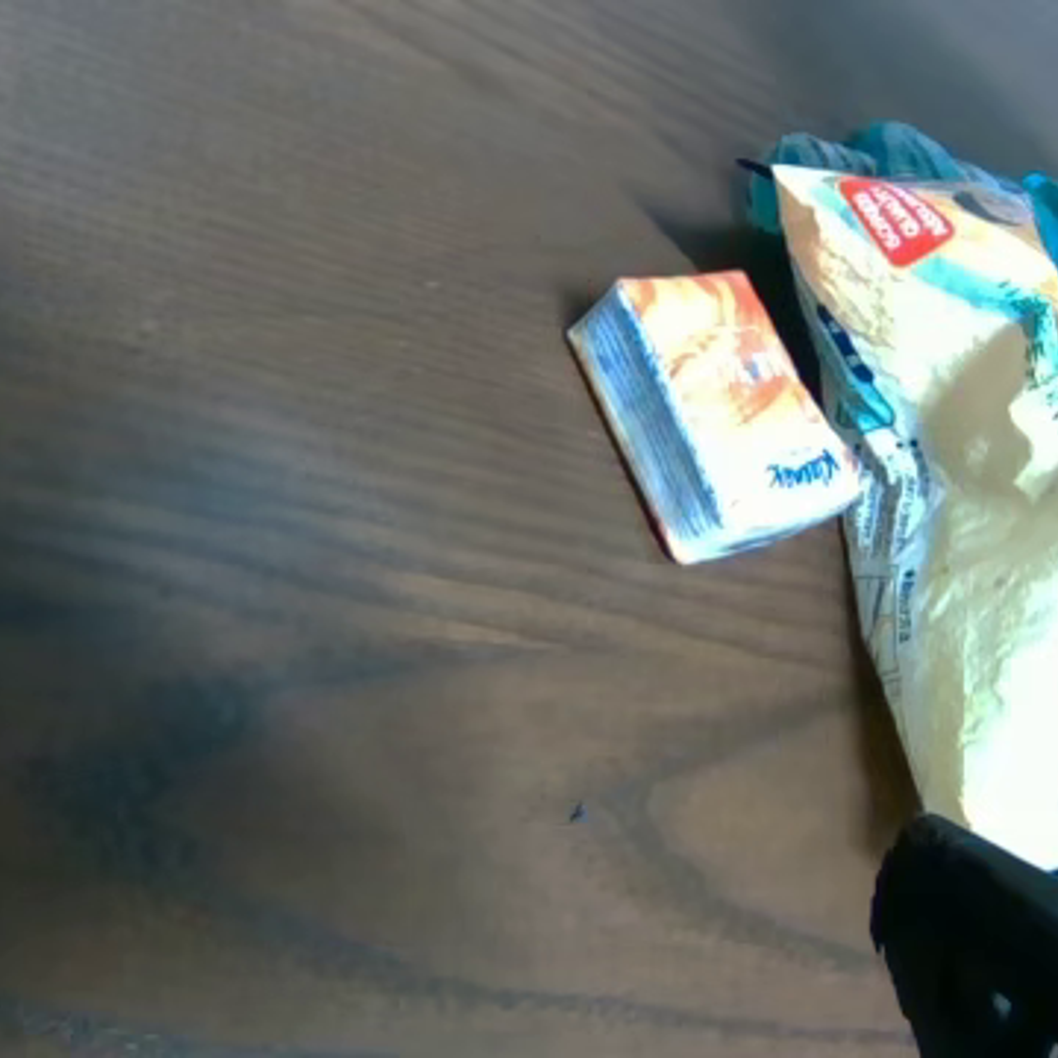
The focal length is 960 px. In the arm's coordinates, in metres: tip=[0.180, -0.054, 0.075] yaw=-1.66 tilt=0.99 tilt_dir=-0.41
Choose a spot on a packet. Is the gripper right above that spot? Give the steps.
Packet: pixel (742, 465)
Going straight down, the gripper lands at: (188, 924)
Gap right in the image ~ 0.119 m
Gap up in the image ~ 0.107 m
Image right, in the arm's axes = (cos(yaw), sin(yaw)) = (cos(-1.66), sin(-1.66)) = (-0.089, -0.996)
Image up, in the arm's axes = (-sin(yaw), cos(yaw)) = (0.996, -0.089)
Move = gap right * image right + gap up * image up = 0.119 * (-0.089, -0.996) + 0.107 * (0.996, -0.089) = (0.096, -0.128) m
Target = tip + move = (0.180, -0.054) + (0.096, -0.128) = (0.276, -0.182) m
Distance to move = sqrt(0.096**2 + (-0.128)**2) = 0.160 m
Lined up (within 0.02 m)? 0.160 >= 0.02, so no
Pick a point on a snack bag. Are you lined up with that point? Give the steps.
Snack bag: pixel (997, 527)
Going straight down, the gripper lands at: (188, 924)
Gap right in the image ~ 0.187 m
Gap up in the image ~ 0.097 m
Image right, in the arm's axes = (cos(yaw), sin(yaw)) = (cos(-1.66), sin(-1.66)) = (-0.089, -0.996)
Image up, in the arm's axes = (-sin(yaw), cos(yaw)) = (0.996, -0.089)
Move = gap right * image right + gap up * image up = 0.187 * (-0.089, -0.996) + 0.097 * (0.996, -0.089) = (0.080, -0.195) m
Target = tip + move = (0.180, -0.054) + (0.080, -0.195) = (0.260, -0.249) m
Distance to move = sqrt(0.080**2 + (-0.195)**2) = 0.211 m
Lined up (within 0.02 m)? 0.211 >= 0.02, so no
